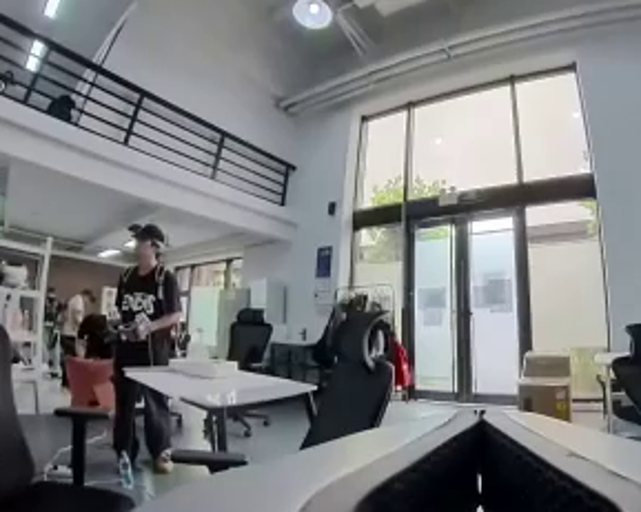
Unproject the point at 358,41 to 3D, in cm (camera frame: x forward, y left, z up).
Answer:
(497.6, -35.9, 343.2)

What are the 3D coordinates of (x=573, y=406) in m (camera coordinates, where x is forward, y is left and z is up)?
(2.903, -2.711, -1.843)

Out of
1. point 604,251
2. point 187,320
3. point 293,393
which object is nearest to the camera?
point 293,393

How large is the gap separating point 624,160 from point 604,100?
2.993 feet

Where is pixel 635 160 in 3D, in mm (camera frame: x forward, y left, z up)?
(2585, -3466, 1160)

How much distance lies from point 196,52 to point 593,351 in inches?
280.80

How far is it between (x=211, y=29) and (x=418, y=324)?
5.724 meters

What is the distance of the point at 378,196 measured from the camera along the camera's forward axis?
5.349m

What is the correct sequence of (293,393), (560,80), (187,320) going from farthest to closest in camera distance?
(187,320) → (560,80) → (293,393)

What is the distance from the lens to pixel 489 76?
13.792ft

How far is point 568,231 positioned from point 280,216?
448.6 centimetres

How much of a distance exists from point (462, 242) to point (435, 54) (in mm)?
2853

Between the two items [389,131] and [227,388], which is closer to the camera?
[227,388]

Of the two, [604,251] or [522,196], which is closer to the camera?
[604,251]

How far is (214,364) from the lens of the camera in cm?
231.6

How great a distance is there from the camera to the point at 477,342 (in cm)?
397.1

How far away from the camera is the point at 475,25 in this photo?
4.085 m

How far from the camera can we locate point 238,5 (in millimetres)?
5437

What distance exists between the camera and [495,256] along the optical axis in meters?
3.932

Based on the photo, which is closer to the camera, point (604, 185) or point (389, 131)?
point (604, 185)

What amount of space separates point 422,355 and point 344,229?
7.453ft

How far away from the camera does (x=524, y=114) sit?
3862mm

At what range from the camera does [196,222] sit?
5.817m
